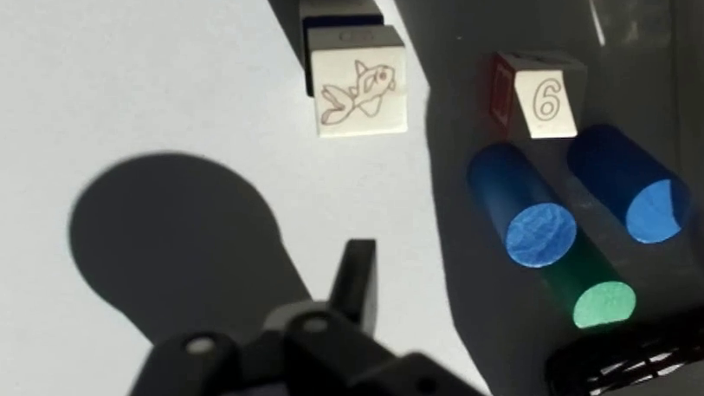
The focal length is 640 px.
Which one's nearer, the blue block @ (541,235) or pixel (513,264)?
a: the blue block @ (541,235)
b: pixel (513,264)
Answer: a
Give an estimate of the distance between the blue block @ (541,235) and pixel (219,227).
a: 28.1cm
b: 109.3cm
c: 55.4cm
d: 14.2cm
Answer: d
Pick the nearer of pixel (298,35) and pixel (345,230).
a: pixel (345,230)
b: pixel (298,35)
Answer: b
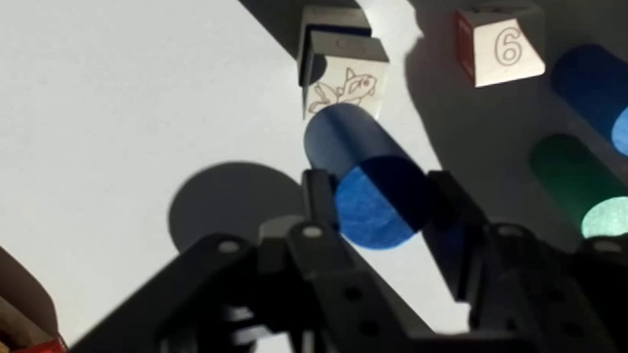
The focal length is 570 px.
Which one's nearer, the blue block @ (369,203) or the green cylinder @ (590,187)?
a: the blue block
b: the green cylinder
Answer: a
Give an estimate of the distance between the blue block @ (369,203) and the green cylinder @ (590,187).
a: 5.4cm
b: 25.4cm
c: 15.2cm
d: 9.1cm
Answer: c
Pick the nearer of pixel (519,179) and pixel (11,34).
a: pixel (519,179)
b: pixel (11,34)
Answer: b
